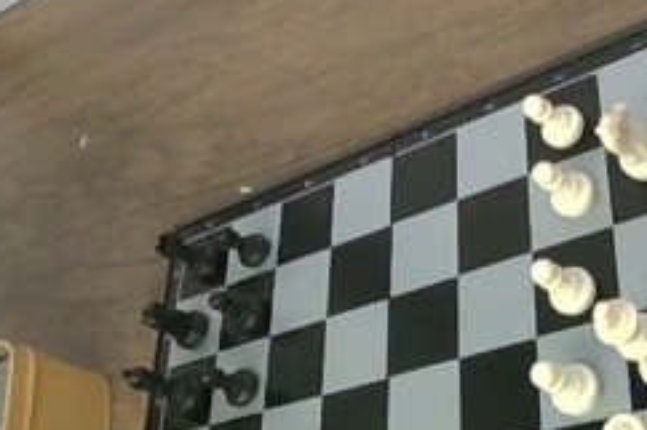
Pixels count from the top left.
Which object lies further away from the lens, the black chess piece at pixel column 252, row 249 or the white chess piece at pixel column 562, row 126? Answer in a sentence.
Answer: Of the two, the black chess piece at pixel column 252, row 249 and the white chess piece at pixel column 562, row 126, the farther is the black chess piece.
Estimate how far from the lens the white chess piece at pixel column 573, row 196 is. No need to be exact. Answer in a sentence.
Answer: From where the picture was taken, the white chess piece at pixel column 573, row 196 is about 0.35 metres away.
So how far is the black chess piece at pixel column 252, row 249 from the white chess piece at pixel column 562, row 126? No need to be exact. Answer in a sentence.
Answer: The Euclidean distance from the black chess piece at pixel column 252, row 249 to the white chess piece at pixel column 562, row 126 measures 0.16 metres.
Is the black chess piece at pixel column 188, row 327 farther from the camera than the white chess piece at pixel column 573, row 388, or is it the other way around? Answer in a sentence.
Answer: Comparing the black chess piece at pixel column 188, row 327 with the white chess piece at pixel column 573, row 388, the object at greater depth is the black chess piece.
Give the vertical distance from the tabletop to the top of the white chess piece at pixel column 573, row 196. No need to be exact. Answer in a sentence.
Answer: The top of the white chess piece at pixel column 573, row 196 is 0.04 metres above the tabletop.
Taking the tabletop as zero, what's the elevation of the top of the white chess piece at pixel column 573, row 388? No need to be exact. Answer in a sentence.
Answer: The top of the white chess piece at pixel column 573, row 388 is 0.04 metres above the tabletop.
